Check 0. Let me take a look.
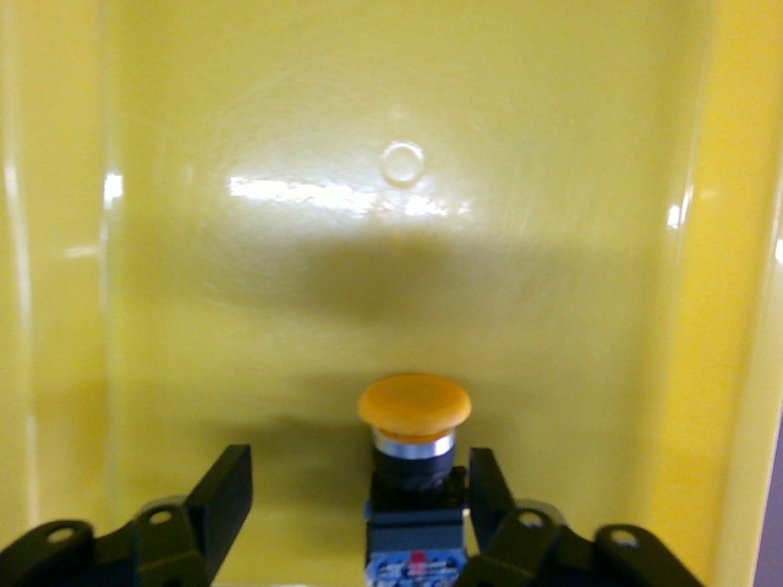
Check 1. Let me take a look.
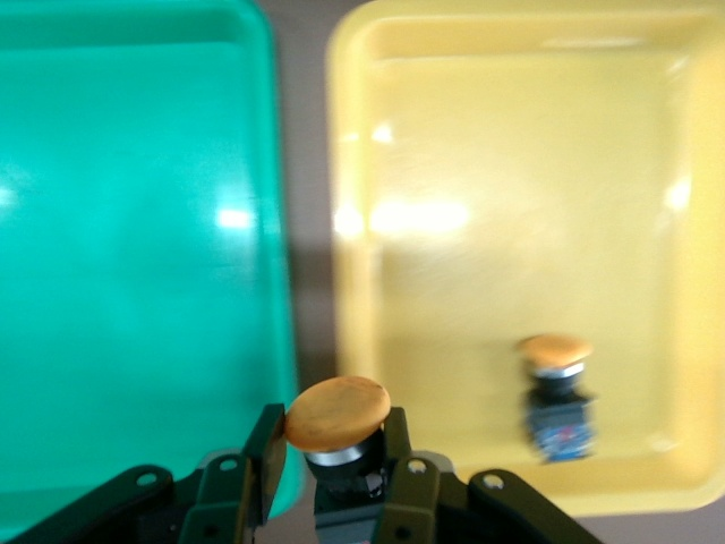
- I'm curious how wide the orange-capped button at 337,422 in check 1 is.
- That'd be about 0.038 m.
